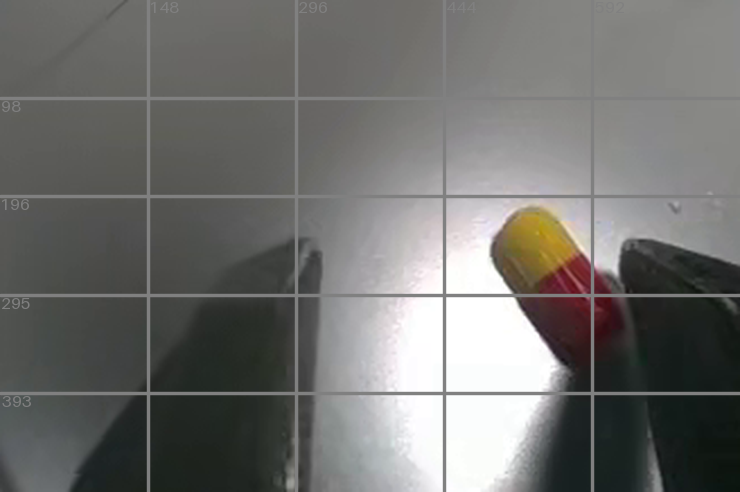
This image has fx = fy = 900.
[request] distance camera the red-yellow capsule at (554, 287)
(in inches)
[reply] 4
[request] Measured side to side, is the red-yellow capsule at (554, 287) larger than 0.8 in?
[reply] no
